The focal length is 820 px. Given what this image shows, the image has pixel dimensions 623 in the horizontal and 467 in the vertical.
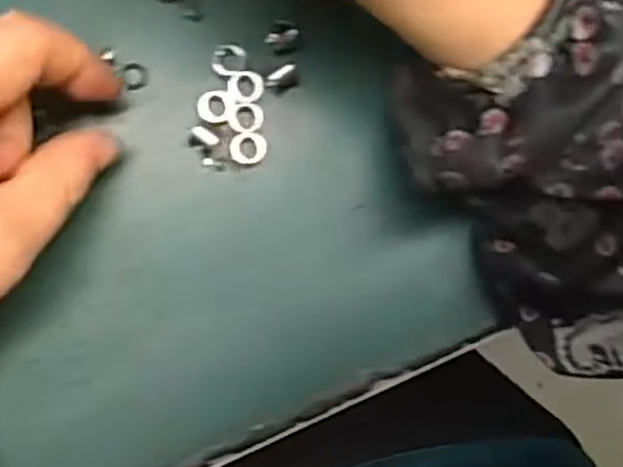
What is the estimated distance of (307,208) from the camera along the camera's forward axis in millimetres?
276

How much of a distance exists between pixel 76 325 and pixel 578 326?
16.5cm

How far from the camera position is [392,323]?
0.279 m

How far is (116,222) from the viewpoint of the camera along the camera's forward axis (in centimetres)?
27.4

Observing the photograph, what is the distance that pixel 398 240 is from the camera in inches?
10.98

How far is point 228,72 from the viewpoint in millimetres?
266

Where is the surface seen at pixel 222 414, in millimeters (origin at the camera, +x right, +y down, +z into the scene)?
(-30, 60, 273)

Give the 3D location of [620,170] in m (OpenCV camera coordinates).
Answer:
(0.083, -0.017, 0.216)

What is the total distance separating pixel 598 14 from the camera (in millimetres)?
197

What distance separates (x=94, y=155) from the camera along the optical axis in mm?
242

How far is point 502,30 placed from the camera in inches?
7.79

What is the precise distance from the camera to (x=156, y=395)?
0.896 feet

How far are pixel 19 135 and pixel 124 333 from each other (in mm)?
76

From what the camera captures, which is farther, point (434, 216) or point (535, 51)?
point (434, 216)

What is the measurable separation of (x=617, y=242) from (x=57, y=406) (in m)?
0.182

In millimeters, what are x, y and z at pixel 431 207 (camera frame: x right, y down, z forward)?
(42, -9, 282)

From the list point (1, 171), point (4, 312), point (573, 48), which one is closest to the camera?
point (573, 48)

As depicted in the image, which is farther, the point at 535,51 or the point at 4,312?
the point at 4,312

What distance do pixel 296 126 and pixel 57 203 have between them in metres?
0.086

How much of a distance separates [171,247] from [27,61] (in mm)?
85

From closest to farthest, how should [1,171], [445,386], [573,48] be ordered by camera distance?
[573,48] < [1,171] < [445,386]

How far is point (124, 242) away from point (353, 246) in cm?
7.6
